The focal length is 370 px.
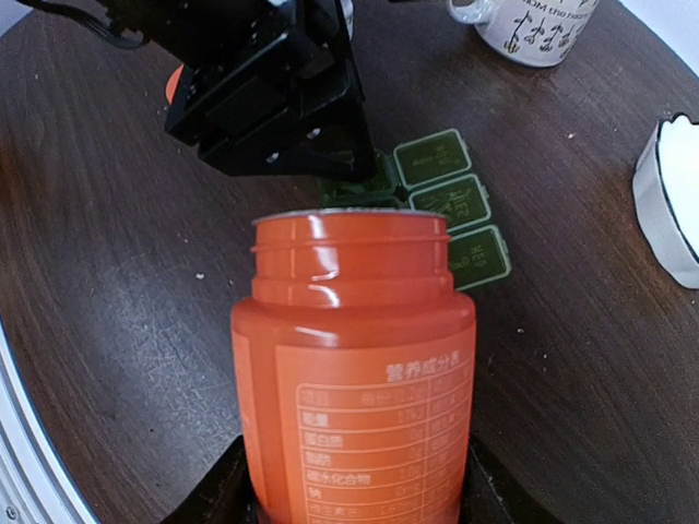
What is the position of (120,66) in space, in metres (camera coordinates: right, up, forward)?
(-0.200, 0.165, 0.243)

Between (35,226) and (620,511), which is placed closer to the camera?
(620,511)

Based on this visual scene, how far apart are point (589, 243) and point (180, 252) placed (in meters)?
0.252

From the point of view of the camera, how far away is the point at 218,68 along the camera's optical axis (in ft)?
0.368

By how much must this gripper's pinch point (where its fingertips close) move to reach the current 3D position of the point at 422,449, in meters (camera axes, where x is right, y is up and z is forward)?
(0.011, 0.020, -0.031)

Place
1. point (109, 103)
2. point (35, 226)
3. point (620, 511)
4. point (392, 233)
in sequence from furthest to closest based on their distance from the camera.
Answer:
point (109, 103) → point (35, 226) → point (620, 511) → point (392, 233)

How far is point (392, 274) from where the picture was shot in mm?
62

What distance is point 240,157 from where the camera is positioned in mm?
137

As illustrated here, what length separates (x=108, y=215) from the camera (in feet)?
0.668

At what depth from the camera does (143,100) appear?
0.757ft

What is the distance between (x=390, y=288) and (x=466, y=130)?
199mm

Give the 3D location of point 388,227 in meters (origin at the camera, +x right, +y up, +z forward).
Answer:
(0.006, 0.005, 0.062)

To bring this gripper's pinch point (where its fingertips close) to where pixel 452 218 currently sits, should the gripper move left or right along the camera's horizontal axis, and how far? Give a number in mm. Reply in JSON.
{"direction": "right", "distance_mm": 47}

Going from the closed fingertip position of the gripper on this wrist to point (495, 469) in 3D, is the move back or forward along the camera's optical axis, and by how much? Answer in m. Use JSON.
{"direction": "back", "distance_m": 0.022}

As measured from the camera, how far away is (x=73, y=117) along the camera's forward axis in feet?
0.748

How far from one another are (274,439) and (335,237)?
3.8cm

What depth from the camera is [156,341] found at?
18.3cm

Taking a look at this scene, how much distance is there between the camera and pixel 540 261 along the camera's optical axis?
0.203 meters

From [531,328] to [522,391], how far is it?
36 millimetres

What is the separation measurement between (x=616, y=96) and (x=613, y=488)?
0.307 m

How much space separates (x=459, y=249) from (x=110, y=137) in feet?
0.818

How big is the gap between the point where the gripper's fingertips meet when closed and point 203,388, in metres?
0.119

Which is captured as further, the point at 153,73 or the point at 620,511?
the point at 153,73

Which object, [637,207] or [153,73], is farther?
[153,73]

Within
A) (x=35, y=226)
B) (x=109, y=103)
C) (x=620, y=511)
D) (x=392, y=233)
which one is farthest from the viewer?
(x=109, y=103)

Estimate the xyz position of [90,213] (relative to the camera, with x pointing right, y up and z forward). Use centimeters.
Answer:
(-17.8, 3.1, 20.4)

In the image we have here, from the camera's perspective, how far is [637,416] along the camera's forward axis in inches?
6.89
